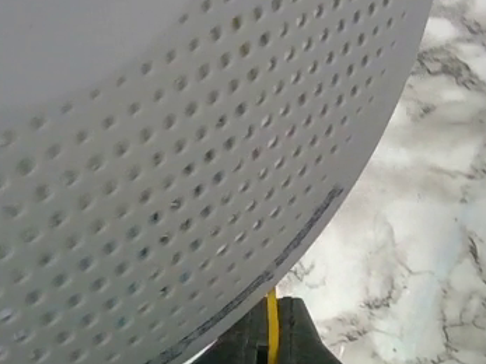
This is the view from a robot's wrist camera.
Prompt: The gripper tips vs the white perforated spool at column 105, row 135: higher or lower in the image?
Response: lower

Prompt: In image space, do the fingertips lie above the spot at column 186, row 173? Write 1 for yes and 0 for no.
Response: 0

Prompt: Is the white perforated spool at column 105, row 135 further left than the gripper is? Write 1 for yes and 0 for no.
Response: 1

